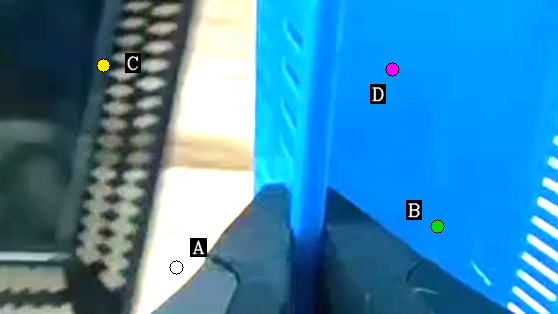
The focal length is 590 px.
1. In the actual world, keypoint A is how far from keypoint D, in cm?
16.5 centimetres
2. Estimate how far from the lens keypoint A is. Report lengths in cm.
28.5 centimetres
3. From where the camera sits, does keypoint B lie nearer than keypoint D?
no
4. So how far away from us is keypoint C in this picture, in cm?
24.0 centimetres
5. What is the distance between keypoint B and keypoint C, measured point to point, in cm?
14.6 centimetres
